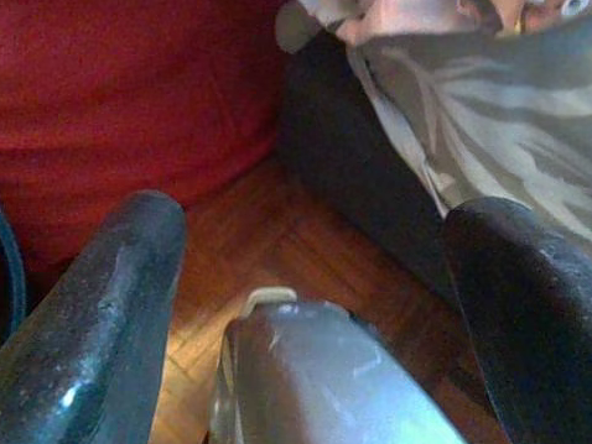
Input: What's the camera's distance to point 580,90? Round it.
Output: 11 in from the camera.
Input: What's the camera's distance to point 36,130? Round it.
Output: 16 in from the camera.
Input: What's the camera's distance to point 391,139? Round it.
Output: 16 in from the camera.
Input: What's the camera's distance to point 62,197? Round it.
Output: 19 in from the camera.
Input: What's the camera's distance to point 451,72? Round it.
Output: 13 in from the camera.
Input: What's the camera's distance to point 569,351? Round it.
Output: 3 in from the camera.
